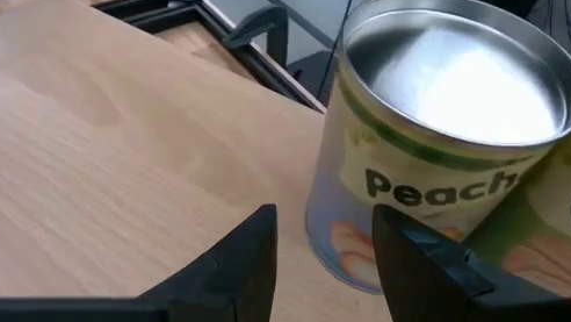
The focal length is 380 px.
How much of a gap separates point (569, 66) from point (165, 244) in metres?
0.163

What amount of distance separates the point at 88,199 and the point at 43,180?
2.6cm

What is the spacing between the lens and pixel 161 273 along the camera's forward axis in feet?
0.530

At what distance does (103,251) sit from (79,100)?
102 mm

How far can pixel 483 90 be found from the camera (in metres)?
0.098

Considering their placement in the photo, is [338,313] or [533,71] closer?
[533,71]

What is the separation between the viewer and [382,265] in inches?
3.77

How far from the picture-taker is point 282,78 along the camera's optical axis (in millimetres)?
449

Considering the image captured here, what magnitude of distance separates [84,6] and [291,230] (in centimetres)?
23.9

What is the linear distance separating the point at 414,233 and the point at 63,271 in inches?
5.77

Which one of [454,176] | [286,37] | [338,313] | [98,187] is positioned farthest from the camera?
[286,37]

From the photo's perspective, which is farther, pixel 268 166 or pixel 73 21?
pixel 73 21

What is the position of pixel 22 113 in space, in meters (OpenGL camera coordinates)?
(-0.147, 0.027, -0.212)

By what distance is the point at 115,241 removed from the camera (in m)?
0.169

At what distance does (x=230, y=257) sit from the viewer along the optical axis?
0.072 metres

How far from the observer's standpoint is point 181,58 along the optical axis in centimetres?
25.1

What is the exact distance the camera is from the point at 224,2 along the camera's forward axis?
2206mm

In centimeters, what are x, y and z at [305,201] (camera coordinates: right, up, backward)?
(1.0, -2.0, -18.7)

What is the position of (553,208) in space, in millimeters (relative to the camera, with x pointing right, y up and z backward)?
(83, -15, -114)

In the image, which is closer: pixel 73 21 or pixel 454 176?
pixel 454 176

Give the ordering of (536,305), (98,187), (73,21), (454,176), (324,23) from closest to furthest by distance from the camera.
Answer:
(536,305) → (454,176) → (98,187) → (73,21) → (324,23)

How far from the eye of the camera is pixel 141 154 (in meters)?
0.200

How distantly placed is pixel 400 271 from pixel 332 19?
2288 millimetres
